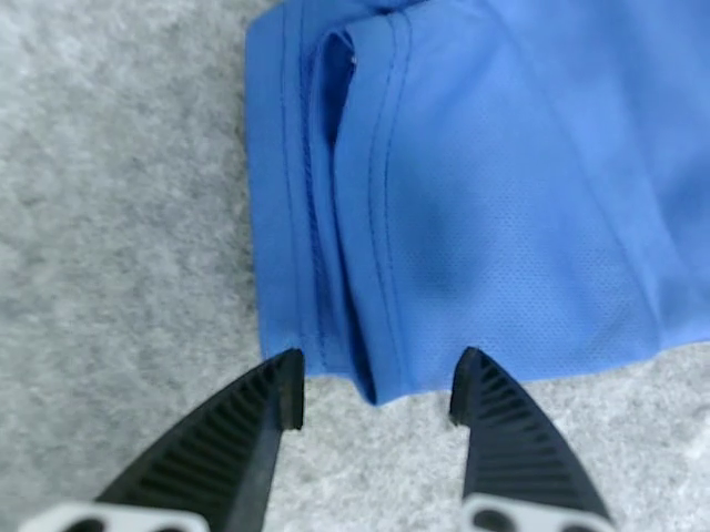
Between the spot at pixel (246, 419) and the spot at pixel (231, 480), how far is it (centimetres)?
1.5 cm
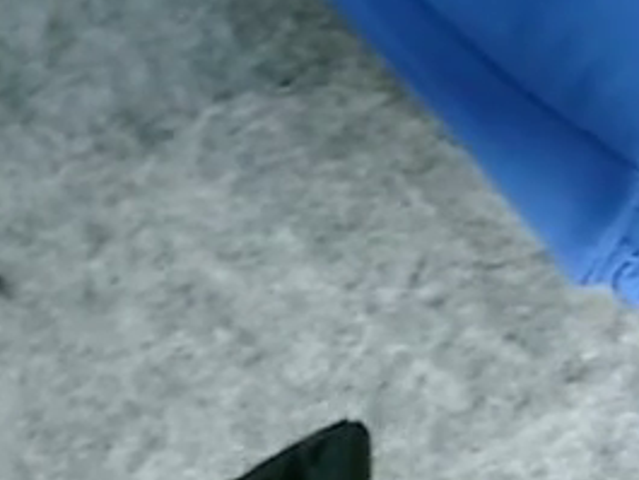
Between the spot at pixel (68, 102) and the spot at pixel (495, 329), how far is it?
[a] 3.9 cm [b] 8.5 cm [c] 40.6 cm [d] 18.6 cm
b
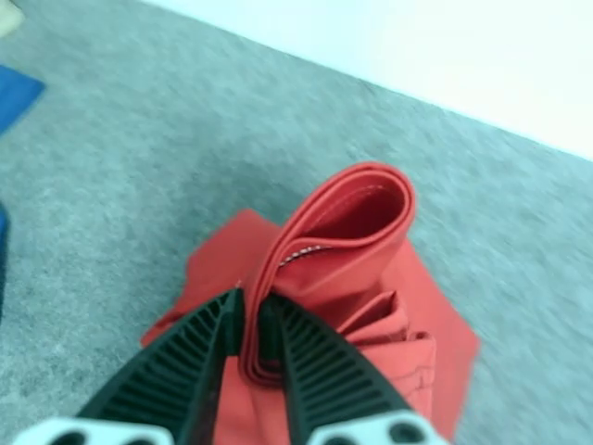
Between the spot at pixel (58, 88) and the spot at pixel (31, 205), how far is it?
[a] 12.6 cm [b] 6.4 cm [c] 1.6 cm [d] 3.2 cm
a
